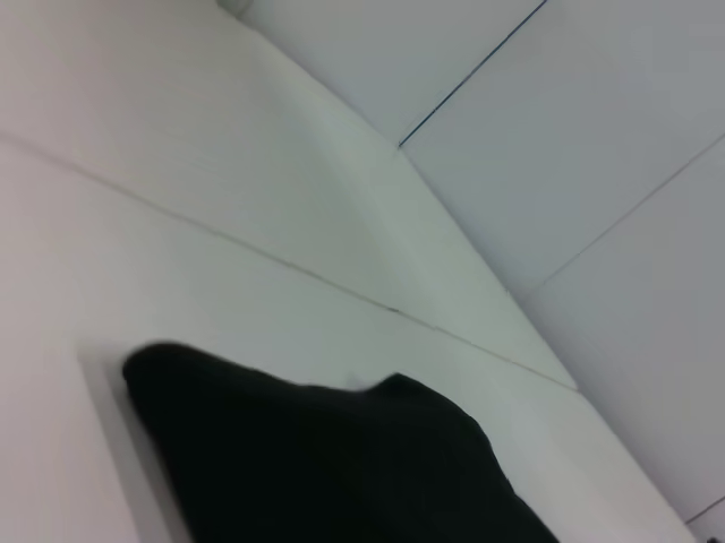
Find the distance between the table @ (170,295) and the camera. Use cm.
35.4 centimeters.
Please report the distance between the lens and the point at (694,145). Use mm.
927 millimeters.
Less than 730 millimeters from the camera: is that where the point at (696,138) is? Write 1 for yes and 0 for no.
0
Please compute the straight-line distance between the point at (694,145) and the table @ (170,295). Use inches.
32.0 inches.
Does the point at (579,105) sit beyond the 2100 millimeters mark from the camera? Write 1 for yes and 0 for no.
0
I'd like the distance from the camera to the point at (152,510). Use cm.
24.7 centimeters.
